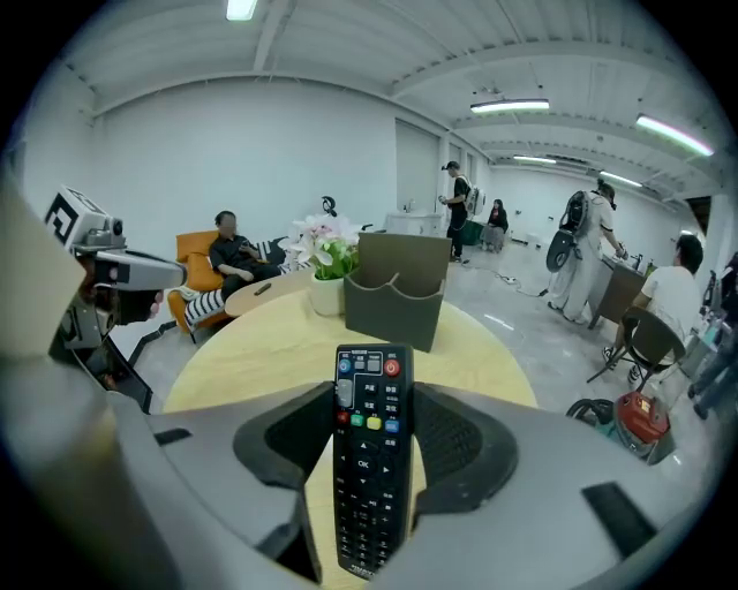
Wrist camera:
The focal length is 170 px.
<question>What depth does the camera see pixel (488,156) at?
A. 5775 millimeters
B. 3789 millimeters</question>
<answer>B</answer>
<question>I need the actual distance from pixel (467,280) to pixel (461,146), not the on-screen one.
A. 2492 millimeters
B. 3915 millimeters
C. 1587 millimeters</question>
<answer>B</answer>
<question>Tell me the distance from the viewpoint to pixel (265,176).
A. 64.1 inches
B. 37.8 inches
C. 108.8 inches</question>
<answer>A</answer>
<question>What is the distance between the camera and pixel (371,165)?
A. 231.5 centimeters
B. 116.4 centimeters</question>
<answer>A</answer>
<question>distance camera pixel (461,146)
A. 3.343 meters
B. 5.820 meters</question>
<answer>A</answer>
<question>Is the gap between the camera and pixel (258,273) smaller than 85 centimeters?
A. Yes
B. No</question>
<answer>B</answer>
